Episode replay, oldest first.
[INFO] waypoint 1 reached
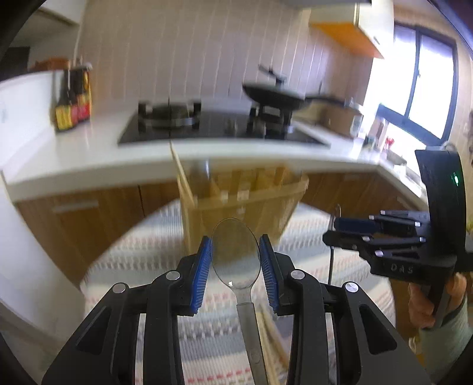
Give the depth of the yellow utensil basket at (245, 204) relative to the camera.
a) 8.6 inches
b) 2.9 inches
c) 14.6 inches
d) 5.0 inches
a)
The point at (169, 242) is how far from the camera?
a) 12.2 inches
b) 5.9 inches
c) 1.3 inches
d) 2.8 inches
a)
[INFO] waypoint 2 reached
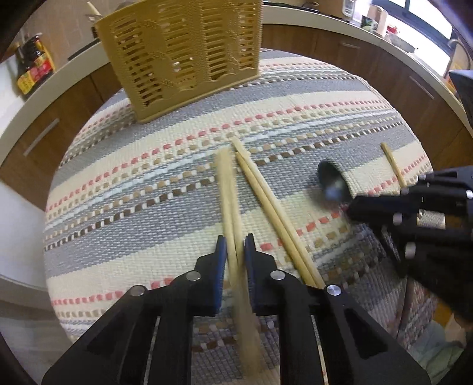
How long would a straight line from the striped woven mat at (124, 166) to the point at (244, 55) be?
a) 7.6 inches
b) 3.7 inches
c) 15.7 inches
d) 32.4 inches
a)
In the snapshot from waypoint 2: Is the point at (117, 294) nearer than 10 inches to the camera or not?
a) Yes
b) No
a)
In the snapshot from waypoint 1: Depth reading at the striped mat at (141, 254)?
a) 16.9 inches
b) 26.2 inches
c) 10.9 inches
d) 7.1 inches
c)
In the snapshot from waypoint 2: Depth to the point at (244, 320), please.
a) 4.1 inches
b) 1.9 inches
a)
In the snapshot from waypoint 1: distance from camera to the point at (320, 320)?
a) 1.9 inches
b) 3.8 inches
a)
